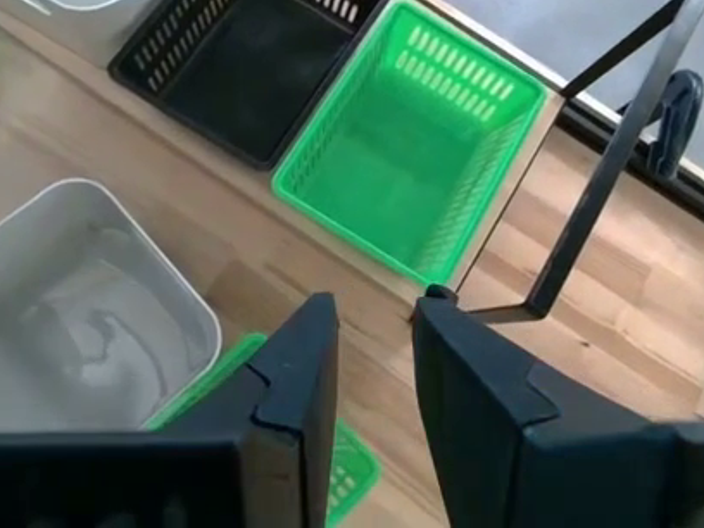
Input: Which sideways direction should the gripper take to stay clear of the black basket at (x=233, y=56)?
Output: right
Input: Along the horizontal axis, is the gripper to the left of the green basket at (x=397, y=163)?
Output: yes
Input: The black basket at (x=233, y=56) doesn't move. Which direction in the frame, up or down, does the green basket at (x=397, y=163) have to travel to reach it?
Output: up
